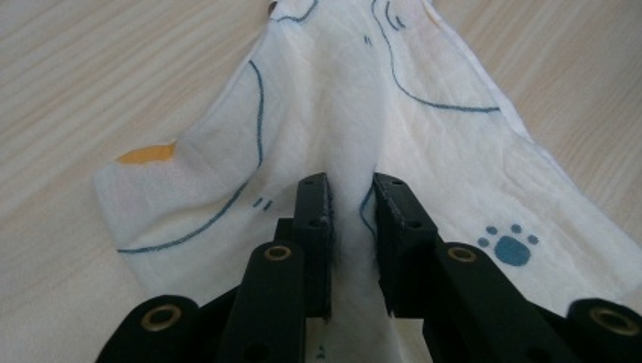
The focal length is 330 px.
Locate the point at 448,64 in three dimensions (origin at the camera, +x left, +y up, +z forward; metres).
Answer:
(-0.049, 0.045, 0.125)

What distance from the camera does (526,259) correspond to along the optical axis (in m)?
0.097

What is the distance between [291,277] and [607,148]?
0.144m

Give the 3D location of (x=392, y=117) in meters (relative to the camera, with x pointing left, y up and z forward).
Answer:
(-0.025, 0.022, 0.114)

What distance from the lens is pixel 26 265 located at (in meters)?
0.105

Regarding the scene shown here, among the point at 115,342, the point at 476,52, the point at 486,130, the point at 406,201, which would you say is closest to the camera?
the point at 115,342

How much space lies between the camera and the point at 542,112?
136mm

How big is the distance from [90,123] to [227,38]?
62mm

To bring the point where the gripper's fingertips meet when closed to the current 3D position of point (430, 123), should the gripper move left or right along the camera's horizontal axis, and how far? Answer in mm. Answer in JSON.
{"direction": "right", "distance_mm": 28}

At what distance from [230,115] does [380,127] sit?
4.9 centimetres

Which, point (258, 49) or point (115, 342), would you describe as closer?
point (115, 342)

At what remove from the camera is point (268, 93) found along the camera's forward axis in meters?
0.112

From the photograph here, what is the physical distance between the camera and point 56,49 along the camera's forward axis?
0.420ft

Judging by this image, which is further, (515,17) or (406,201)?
(515,17)

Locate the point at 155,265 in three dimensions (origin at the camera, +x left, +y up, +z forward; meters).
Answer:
(0.046, -0.023, 0.090)

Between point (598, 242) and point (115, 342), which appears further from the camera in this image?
point (598, 242)

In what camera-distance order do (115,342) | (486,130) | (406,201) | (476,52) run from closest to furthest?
(115,342)
(406,201)
(486,130)
(476,52)

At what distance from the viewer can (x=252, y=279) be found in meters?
0.062

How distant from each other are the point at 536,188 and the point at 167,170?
115 mm

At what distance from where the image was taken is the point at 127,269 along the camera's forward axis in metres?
0.101

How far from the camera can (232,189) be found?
9.8cm

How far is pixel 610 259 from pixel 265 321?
106 millimetres

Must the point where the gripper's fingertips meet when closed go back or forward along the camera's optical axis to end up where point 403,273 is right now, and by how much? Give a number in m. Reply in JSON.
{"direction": "back", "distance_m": 0.037}

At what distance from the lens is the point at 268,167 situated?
10.3 cm

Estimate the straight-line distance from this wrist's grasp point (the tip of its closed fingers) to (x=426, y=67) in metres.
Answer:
0.060

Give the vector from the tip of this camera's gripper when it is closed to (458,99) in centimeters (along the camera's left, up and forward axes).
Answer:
(-4.0, 3.7, 0.4)

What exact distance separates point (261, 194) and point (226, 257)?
0.021 metres
